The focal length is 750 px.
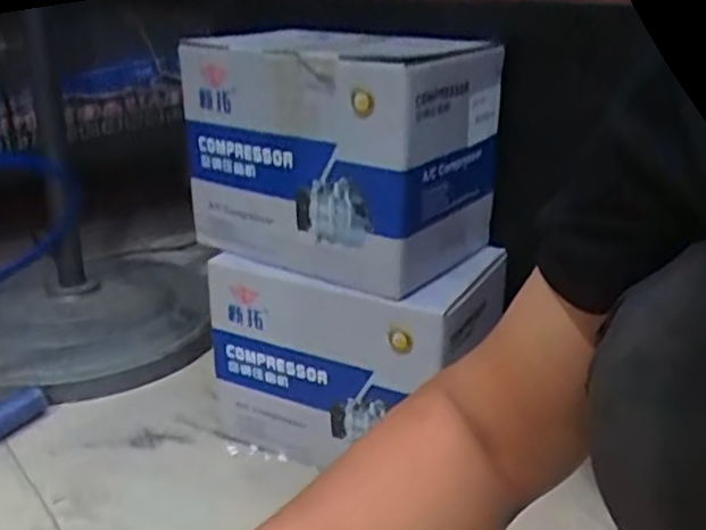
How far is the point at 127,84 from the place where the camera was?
1379mm

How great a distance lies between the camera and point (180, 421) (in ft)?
3.055

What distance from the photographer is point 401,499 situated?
368 mm

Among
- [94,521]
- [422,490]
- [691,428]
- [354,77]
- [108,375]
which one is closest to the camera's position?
[691,428]

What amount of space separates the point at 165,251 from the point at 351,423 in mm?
770

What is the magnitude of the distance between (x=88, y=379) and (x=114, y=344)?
8.1 centimetres

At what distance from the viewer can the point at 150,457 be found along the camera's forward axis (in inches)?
33.39

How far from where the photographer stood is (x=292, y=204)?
2.458 feet

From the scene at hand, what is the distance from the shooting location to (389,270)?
0.698 metres

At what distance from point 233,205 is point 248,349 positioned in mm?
159

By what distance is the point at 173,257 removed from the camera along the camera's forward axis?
141.9 centimetres

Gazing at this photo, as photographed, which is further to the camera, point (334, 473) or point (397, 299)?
point (397, 299)

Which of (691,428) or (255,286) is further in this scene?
(255,286)

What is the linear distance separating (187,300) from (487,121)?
0.626m

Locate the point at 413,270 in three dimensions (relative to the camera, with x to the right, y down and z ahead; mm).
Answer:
(57, 5, 714)

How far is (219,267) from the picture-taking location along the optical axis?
2.572 ft

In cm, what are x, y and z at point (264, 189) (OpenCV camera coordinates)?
(-9.1, -7.7, 77.0)

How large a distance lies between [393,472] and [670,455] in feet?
0.549

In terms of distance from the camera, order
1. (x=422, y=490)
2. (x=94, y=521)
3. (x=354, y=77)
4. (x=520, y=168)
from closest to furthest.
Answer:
(x=422, y=490) < (x=354, y=77) < (x=94, y=521) < (x=520, y=168)

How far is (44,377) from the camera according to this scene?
951 mm

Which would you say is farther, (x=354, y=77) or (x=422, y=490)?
(x=354, y=77)

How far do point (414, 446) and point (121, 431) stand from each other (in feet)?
1.967

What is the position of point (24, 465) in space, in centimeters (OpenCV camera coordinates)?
(-35.5, 21.7, 81.3)
